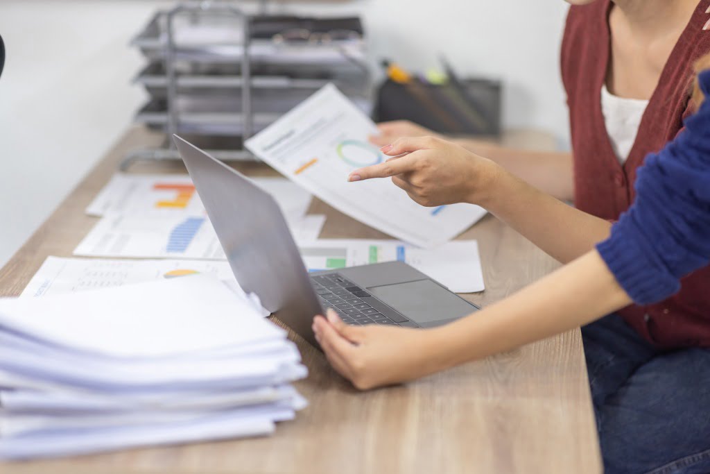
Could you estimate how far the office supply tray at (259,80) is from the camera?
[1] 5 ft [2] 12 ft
1
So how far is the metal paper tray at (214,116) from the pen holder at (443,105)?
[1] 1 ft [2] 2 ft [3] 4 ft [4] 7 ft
1
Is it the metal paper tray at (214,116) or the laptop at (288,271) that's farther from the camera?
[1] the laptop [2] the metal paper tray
2
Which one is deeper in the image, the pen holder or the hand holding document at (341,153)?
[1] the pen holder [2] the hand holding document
1
